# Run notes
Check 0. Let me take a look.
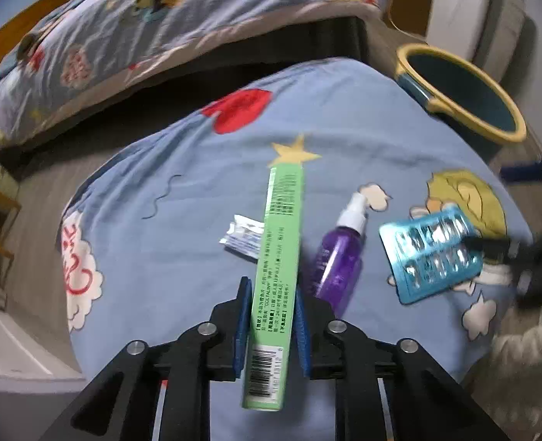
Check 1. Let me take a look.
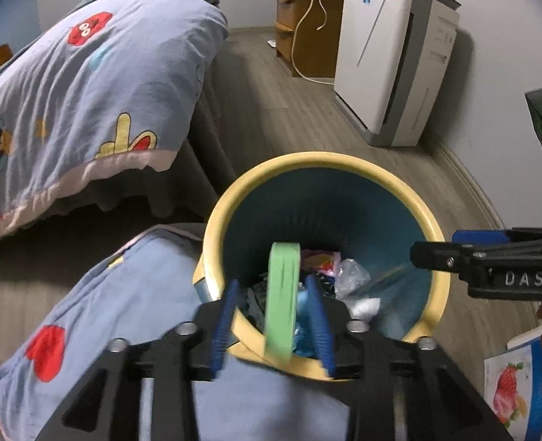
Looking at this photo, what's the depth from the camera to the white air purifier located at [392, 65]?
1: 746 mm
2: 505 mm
2
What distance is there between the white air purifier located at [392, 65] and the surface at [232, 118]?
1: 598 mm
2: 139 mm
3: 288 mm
1
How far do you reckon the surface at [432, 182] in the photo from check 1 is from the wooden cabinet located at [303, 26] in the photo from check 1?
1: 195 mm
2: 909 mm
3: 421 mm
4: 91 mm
2
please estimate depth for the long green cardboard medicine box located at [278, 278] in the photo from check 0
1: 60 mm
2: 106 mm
2
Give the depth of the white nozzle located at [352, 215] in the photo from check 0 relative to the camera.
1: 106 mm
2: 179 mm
2
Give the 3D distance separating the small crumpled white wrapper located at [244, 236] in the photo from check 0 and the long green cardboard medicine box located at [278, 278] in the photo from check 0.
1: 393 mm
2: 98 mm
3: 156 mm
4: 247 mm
2
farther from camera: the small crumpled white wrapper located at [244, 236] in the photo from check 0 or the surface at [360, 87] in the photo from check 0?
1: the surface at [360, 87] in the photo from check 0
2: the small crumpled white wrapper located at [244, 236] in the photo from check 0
1
